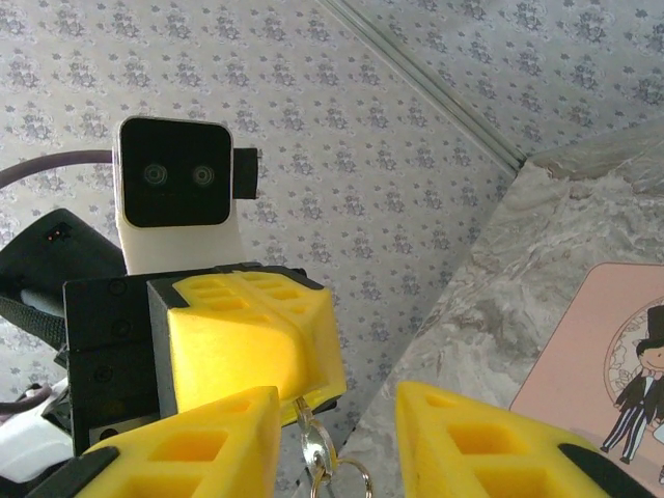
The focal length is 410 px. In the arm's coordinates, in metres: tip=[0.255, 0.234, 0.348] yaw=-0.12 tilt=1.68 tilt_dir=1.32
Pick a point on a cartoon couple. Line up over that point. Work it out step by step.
Cartoon couple: at (639, 404)
Spot straight below the gripper: (337, 402)
Offset right in the picture ≈ 0.042 m
Offset up in the picture ≈ 0.159 m
Picture right, in the arm's axes = (cos(yaw), sin(yaw)) = (cos(-0.12), sin(-0.12)) = (0.993, -0.120)
Picture up, in the arm's axes = (-sin(yaw), cos(yaw)) = (0.120, 0.993)
Move = offset right × picture right + offset up × picture up = 0.042 × (0.993, -0.120) + 0.159 × (0.120, 0.993) = (0.061, 0.153) m
Target = tip + move = (0.255, 0.234) + (0.061, 0.153) = (0.316, 0.387) m
Distance to move = √(0.061² + 0.153²) = 0.165 m
Already lined up (within 0.02 m)? 0.165 ≥ 0.02, so no
